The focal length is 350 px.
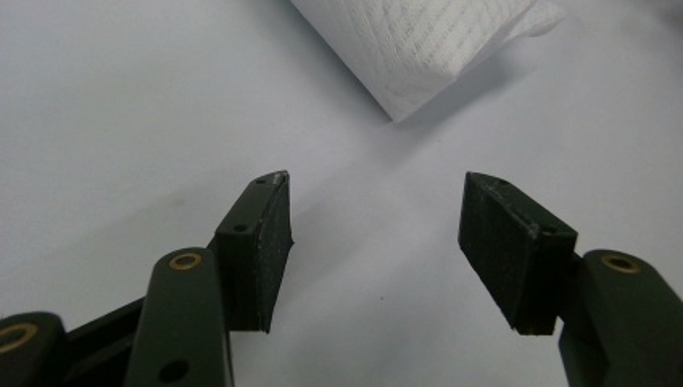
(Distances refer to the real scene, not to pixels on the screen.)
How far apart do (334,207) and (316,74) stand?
6.3cm

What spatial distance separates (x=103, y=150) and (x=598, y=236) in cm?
21.3

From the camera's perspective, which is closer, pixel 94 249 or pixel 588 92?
pixel 94 249

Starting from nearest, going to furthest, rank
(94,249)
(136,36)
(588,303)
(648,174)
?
1. (588,303)
2. (94,249)
3. (136,36)
4. (648,174)

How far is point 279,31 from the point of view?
0.161 meters

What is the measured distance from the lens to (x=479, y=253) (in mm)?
93

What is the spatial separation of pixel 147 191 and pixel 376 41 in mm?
101

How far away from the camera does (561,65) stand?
0.201 m

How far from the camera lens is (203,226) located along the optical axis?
12.4 centimetres

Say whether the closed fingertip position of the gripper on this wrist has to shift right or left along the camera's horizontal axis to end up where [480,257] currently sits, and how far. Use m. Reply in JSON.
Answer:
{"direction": "right", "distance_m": 0.027}

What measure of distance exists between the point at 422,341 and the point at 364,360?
2.3 centimetres

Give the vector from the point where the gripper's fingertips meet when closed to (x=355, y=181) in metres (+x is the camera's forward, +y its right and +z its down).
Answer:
(0.031, -0.004, -0.011)

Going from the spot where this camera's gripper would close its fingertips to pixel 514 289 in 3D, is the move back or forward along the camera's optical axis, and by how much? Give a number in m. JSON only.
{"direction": "back", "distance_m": 0.036}

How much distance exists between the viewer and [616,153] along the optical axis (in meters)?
0.185

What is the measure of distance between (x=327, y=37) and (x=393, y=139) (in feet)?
0.170

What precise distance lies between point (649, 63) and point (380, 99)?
19.9cm

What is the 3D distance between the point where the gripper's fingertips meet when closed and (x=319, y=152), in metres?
0.043

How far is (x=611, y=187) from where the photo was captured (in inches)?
6.91

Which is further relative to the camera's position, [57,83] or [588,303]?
[57,83]

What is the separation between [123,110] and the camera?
13.2cm

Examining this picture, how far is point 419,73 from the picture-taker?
0.132 meters

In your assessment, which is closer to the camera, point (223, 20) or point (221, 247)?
point (221, 247)

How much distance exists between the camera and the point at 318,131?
0.147 meters

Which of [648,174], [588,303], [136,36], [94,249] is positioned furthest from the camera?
[648,174]

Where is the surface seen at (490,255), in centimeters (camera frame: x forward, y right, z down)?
(8.7, 3.8, 1.6)

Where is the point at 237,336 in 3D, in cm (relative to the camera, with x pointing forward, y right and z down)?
(11.3, -3.3, 4.7)

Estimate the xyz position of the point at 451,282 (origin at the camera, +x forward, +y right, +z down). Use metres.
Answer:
(0.137, 0.044, 0.035)
